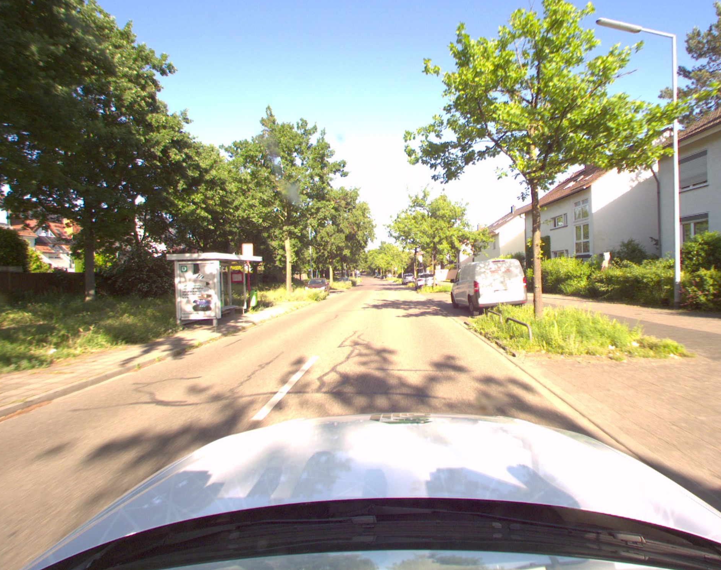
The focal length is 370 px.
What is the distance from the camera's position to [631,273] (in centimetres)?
1280

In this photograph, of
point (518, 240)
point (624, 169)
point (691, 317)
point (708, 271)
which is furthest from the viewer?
point (518, 240)

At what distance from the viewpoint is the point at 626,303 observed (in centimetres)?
1256

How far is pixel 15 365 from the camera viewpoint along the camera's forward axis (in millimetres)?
7550

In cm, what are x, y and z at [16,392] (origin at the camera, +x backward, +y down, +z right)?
(-601, 154, -498)

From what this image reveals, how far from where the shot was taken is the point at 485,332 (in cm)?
880

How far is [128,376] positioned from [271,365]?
2567 mm

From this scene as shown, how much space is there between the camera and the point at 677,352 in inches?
220

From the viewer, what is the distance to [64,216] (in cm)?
1925

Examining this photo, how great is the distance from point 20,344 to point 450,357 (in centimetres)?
867

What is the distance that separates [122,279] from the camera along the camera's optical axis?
26.0 metres

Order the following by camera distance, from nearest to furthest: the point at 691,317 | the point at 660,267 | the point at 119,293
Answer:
the point at 691,317 → the point at 660,267 → the point at 119,293

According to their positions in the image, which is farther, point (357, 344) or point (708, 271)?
point (708, 271)

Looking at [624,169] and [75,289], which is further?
[75,289]

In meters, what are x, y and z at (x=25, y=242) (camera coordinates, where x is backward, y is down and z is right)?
(-24.35, -2.55, -20.00)

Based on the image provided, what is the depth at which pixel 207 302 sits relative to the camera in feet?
41.5

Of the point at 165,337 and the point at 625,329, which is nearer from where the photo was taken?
the point at 625,329

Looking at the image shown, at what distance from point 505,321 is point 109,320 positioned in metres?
11.3

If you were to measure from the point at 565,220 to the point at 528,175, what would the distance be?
75.3 feet

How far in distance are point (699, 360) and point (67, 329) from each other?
1231cm

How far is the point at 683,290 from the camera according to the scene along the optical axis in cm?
1031

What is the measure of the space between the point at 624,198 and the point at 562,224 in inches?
204

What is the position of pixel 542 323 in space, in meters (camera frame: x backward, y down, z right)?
(-7.62, 0.81, 3.92)
